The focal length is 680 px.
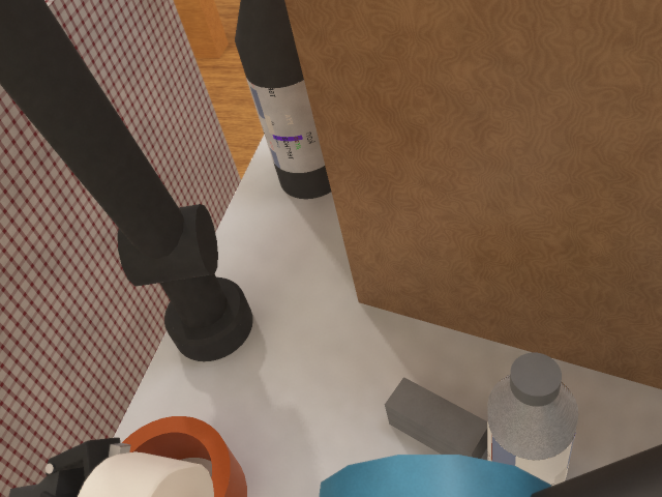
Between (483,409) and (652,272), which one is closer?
(652,272)

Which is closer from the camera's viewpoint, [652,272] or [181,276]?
[652,272]

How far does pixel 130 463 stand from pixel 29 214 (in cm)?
57.2

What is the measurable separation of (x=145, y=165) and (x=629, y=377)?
1.353 ft

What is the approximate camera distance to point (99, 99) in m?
0.417

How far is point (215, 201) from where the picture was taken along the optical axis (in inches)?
48.21

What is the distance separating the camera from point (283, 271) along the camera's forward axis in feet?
2.286

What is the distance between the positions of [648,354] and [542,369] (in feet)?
0.512

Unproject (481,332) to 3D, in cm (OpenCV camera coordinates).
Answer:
(13.2, 7.4, 60.1)

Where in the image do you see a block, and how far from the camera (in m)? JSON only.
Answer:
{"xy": [435, 421], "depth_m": 0.526}

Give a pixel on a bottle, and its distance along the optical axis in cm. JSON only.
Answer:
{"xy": [533, 418], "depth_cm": 42.1}

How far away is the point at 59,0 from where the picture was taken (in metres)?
0.807

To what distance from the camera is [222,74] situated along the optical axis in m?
2.395

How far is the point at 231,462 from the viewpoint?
0.523m

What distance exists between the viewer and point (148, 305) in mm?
1052

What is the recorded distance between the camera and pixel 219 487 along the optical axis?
1.668ft

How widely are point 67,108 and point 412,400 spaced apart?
328 mm

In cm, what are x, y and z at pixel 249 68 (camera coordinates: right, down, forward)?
(-7.6, -16.8, 64.3)

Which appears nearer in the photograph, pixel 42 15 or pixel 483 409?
pixel 42 15
